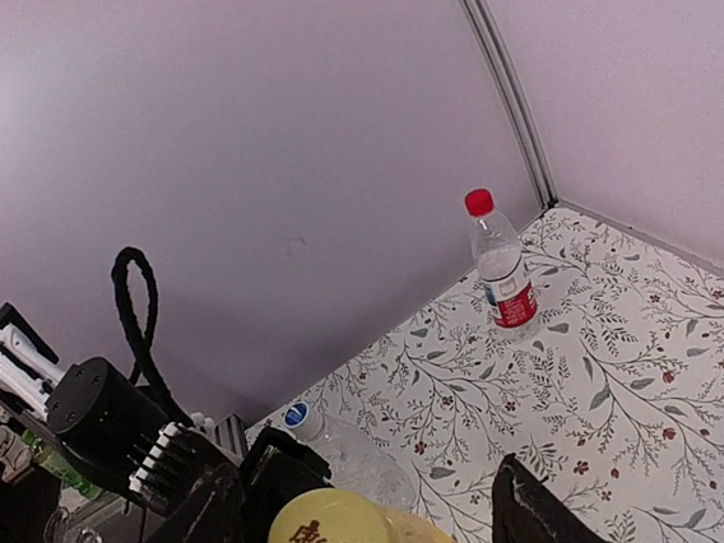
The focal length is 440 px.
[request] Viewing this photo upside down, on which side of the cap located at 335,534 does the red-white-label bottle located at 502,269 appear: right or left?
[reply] left
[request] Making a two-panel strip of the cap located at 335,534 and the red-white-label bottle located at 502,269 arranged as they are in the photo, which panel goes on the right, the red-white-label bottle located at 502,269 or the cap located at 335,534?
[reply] the red-white-label bottle
